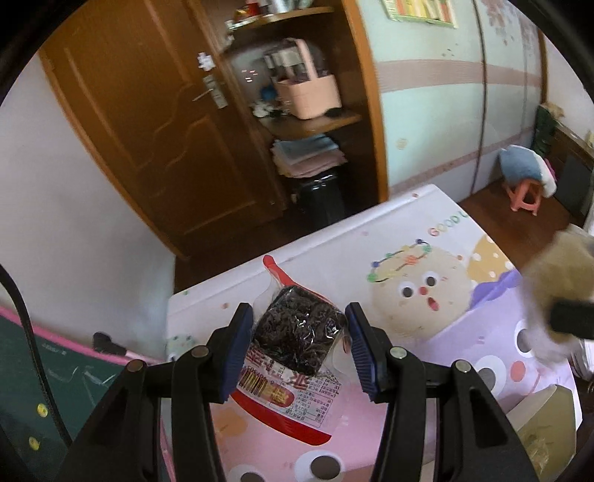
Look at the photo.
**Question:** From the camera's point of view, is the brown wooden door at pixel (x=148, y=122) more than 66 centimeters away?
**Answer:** Yep

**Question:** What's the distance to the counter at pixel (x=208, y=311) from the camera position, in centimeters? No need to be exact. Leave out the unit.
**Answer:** 40

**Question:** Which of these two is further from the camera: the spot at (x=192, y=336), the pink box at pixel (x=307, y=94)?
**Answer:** pink box at pixel (x=307, y=94)

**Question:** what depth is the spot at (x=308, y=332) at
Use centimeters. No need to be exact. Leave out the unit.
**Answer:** 11

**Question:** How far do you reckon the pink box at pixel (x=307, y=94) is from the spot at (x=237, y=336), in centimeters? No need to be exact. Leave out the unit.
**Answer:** 82

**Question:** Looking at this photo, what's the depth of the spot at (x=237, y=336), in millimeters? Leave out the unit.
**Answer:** 88

